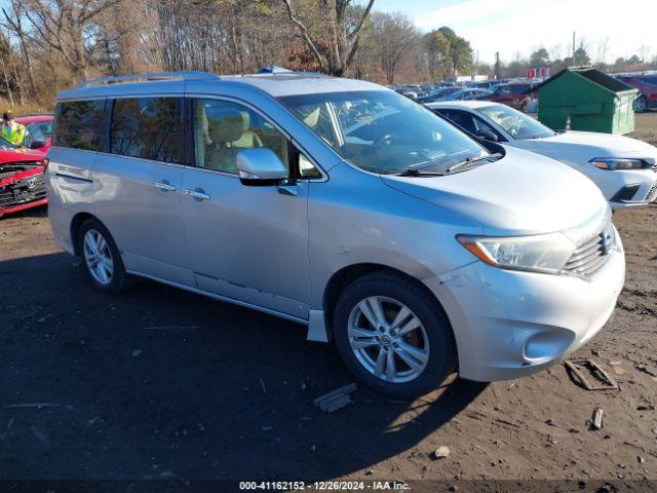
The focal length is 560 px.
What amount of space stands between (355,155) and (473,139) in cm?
134

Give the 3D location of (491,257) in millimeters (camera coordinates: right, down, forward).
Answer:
(819, 54, 2824)

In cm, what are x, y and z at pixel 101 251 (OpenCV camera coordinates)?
(-214, 4, 529)

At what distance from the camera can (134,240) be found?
15.6ft

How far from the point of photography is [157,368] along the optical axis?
392 cm

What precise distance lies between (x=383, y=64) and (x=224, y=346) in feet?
244

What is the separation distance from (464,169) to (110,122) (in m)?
3.16

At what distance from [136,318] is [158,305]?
12.0 inches

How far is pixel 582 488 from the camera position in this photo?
2.62 metres

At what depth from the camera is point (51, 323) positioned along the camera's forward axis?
4.82 m

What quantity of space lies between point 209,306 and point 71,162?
1.88 metres

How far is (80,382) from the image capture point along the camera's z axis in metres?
3.78

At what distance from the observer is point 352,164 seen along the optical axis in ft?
11.2

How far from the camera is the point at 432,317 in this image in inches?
119

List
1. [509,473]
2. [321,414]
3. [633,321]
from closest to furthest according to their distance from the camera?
[509,473], [321,414], [633,321]

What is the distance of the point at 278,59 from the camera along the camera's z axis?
74.5ft

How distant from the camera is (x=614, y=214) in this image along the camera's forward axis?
7.64 meters

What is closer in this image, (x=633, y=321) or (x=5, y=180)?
(x=633, y=321)

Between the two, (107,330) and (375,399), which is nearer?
(375,399)

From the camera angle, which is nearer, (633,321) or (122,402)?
(122,402)

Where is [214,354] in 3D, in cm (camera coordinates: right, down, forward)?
(-83, 79, 407)

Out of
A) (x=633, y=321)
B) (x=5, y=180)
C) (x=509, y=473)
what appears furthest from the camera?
(x=5, y=180)

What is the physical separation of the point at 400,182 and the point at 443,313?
0.77m
